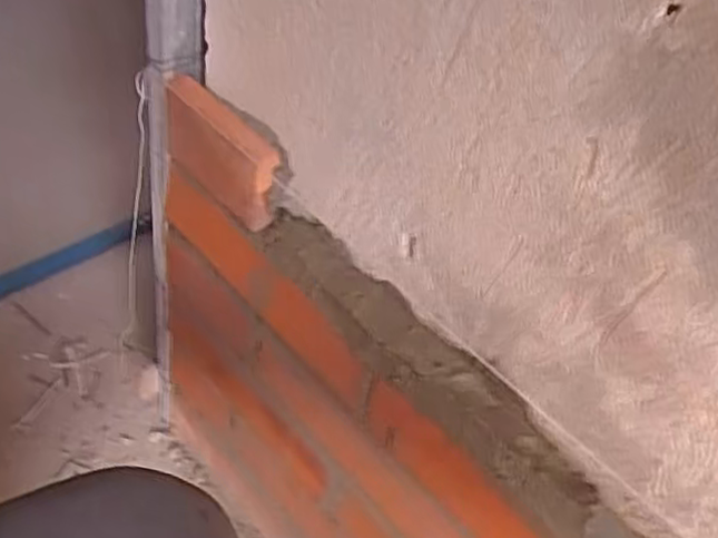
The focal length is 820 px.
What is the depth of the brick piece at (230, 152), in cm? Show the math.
Edges: (173, 74), (261, 230)
Actual size ≈ 12.1 cm
Size in the image = √((261 - 173)² + (230 - 74)²) = 179 px
Distance = focal length × actual size / size in the image = 820 × 12.1 / 179 = 55.4 cm
